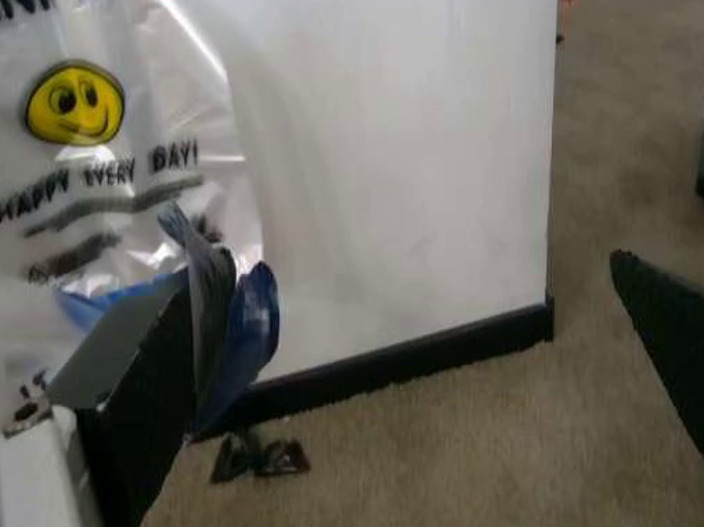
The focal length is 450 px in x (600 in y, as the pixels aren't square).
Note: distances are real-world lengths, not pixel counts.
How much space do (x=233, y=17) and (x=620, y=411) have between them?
0.55m

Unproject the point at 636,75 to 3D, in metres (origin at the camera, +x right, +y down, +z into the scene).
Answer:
(0.875, -0.433, 1.324)

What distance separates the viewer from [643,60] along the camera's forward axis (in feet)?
4.63

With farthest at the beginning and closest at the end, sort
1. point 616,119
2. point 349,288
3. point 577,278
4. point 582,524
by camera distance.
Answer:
point 616,119 → point 577,278 → point 349,288 → point 582,524

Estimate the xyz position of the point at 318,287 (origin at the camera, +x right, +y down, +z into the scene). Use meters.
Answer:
(-0.040, 0.021, 0.554)

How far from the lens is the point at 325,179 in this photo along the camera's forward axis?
19.98 inches

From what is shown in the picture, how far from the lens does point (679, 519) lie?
43.1 cm

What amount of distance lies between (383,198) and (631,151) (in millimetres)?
772

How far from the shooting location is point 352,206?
0.52 meters

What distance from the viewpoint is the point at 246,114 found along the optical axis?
1.558ft

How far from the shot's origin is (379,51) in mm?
466

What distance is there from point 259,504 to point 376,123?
357mm

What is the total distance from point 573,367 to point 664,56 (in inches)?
49.82

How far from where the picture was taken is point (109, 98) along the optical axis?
0.43m

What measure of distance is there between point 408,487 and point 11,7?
1.715 ft

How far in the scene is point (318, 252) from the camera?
0.54 m

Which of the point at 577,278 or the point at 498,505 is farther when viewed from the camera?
the point at 577,278

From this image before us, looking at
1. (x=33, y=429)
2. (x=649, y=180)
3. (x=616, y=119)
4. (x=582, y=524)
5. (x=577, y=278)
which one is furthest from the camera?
(x=616, y=119)

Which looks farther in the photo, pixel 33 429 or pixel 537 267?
pixel 537 267

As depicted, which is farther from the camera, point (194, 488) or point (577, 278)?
point (577, 278)

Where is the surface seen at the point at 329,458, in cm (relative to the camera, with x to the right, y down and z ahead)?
(-2.7, 17.9, 55.6)

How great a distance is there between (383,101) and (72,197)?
0.33m

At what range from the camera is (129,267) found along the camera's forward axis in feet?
1.62
